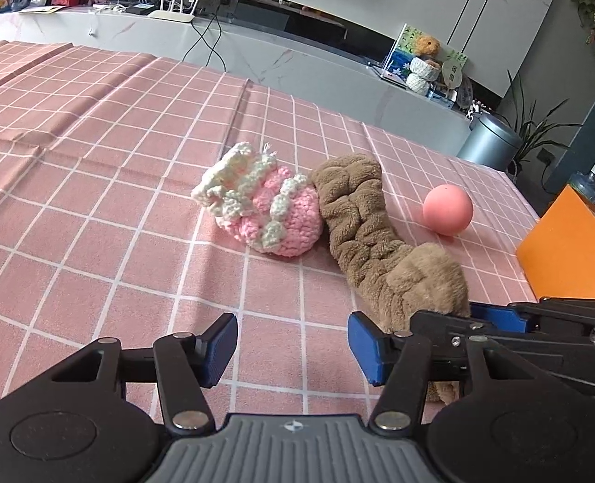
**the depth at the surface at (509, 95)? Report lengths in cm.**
About 154.1 cm.

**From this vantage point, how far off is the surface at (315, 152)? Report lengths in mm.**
That's 376 mm.

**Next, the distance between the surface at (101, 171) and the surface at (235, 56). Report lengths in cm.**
The distance is about 122.9 cm.

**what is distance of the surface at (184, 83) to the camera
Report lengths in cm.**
42.1 cm from the camera.

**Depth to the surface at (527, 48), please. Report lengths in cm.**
It's about 133.8 cm away.

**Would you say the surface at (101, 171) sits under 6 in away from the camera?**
No.

